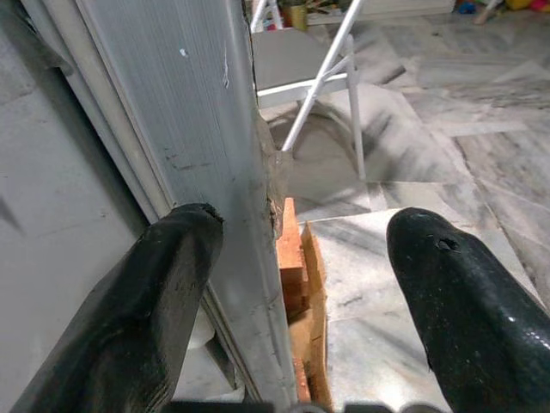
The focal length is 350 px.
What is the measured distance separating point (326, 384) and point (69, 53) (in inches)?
29.34

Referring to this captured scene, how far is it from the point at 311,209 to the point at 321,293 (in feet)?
0.929

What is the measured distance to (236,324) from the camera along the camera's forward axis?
17.6cm

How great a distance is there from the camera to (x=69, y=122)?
81 millimetres

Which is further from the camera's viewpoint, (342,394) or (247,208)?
(342,394)

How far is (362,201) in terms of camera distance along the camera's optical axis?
1016mm

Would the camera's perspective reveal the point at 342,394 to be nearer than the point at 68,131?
No

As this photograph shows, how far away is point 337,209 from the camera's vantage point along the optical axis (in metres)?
1.006

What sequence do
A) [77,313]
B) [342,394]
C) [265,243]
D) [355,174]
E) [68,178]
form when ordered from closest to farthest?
[77,313], [68,178], [265,243], [342,394], [355,174]

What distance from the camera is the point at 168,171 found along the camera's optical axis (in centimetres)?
10.2

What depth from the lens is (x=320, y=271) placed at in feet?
2.902

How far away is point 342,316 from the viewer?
2.739 feet

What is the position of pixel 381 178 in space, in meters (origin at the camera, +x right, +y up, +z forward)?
(0.319, 0.083, 1.066)

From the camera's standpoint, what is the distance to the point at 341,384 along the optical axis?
74.5 cm

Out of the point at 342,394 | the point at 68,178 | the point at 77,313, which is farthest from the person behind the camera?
the point at 342,394

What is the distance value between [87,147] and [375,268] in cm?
88.5

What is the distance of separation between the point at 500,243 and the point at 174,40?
1056mm

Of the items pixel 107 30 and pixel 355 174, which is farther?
pixel 355 174

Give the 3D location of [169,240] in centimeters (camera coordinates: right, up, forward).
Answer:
(-2.3, -0.7, 7.5)

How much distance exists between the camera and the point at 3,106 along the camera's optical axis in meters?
0.072

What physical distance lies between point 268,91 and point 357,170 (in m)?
0.424

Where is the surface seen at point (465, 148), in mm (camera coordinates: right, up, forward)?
(615, 187, 1134)

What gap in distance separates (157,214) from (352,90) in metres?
0.844
